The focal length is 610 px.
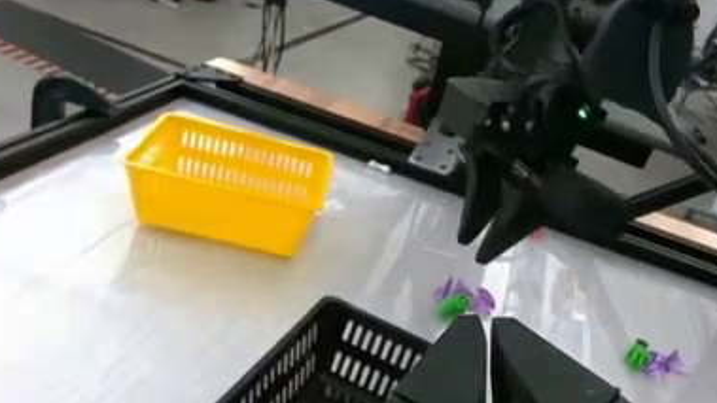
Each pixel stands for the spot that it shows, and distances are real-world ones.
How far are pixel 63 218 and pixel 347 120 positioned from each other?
37.0 centimetres

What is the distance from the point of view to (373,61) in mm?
3794

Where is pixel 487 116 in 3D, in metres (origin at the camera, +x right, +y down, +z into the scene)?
(0.084, -0.055, 0.392)

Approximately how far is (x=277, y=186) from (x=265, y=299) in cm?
14.9

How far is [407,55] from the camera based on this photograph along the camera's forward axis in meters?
4.09

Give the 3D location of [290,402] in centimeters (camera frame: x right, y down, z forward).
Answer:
(-4.0, 12.0, 36.8)

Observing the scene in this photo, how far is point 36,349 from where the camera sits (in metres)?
0.38

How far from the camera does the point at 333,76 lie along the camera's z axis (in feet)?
11.08

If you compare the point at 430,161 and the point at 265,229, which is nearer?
the point at 265,229

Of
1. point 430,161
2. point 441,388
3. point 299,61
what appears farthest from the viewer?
point 299,61

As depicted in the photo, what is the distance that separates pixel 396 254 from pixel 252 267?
0.439ft

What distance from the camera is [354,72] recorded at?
11.586 ft

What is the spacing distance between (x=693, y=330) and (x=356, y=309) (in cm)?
37.7

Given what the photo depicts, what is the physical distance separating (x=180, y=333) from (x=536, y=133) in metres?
0.27

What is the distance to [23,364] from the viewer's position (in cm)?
36.5

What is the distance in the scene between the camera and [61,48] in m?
2.98

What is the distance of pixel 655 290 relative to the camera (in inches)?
24.10

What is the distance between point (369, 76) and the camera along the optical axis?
3.53 m

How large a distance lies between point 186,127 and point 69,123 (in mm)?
117

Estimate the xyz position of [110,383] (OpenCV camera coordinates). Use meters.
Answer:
(-0.141, 0.105, 0.365)

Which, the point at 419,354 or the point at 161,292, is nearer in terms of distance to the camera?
the point at 419,354

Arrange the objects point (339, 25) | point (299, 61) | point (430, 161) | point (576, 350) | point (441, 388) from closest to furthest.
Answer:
1. point (441, 388)
2. point (576, 350)
3. point (430, 161)
4. point (299, 61)
5. point (339, 25)

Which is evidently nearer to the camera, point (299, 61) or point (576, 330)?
point (576, 330)
